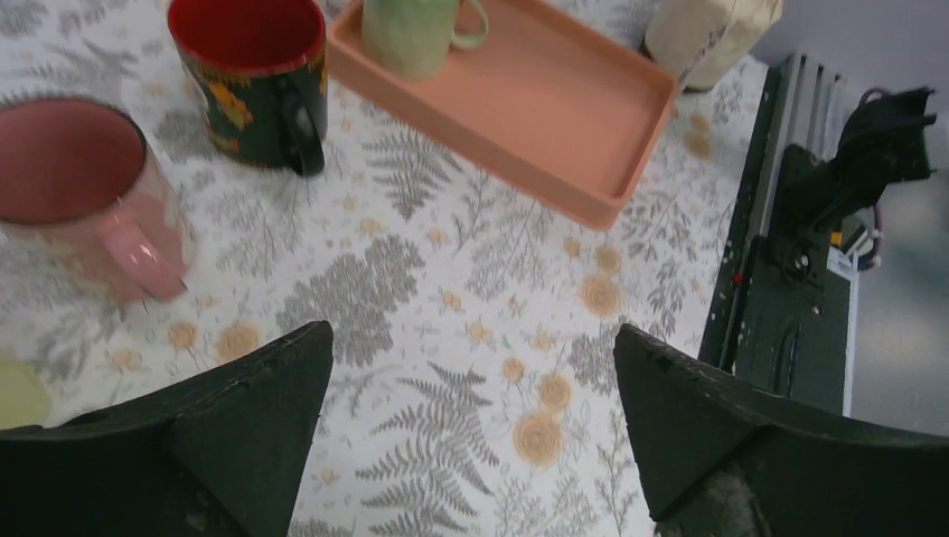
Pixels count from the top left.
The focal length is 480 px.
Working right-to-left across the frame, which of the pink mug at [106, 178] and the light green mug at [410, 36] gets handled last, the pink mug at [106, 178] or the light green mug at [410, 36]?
The pink mug.
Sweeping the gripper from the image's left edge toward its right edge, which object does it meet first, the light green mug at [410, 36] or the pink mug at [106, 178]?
The pink mug.
